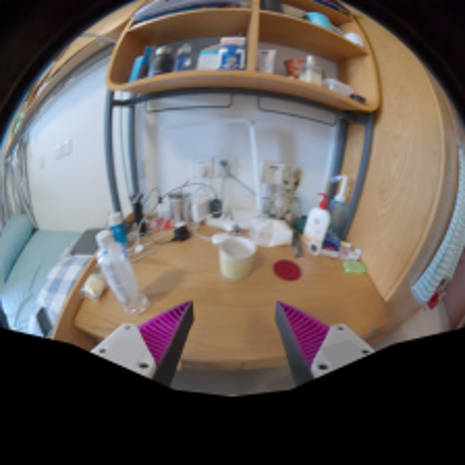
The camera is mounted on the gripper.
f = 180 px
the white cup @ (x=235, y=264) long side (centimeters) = 11.2
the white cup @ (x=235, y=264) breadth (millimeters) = 74
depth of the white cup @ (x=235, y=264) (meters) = 0.431
